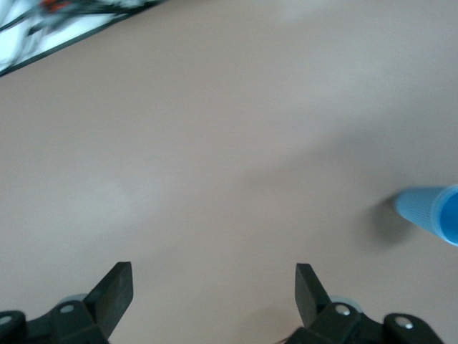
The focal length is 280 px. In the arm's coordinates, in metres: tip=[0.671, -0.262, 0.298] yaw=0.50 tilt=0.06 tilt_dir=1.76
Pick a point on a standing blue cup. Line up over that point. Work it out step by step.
Standing blue cup: at (430, 215)
Spot straight below the gripper: (222, 207)
Gap right in the picture ≈ 0.285 m
Gap up in the picture ≈ -0.003 m
Picture right, in the arm's axes = (cos(yaw), sin(yaw)) = (cos(0.50), sin(0.50)) = (0.878, 0.479)
Picture up, in the arm's axes = (-sin(yaw), cos(yaw)) = (-0.479, 0.878)
Move = gap right × picture right + gap up × picture up = 0.285 × (0.878, 0.479) + (-0.003) × (-0.479, 0.878) = (0.252, 0.134) m
Goal = tip + move = (0.671, -0.262) + (0.252, 0.134) = (0.923, -0.128) m
Distance to move = √(0.252² + 0.134²) = 0.285 m
Lined up already (within 0.02 m)? 0.285 ≥ 0.02, so no
